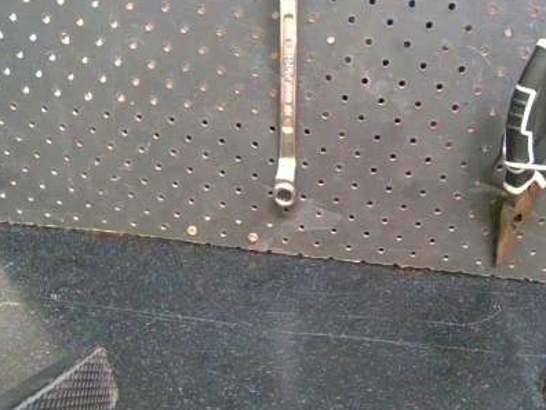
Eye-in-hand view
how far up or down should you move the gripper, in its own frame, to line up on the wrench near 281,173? Move the gripper 5.4 centimetres down.
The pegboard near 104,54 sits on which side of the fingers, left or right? Should be left.
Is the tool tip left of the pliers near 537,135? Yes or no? Yes
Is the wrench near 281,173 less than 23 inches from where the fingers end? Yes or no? Yes
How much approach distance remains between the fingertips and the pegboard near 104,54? That'd be 26.3 centimetres.
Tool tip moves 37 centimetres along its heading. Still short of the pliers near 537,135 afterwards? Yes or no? No
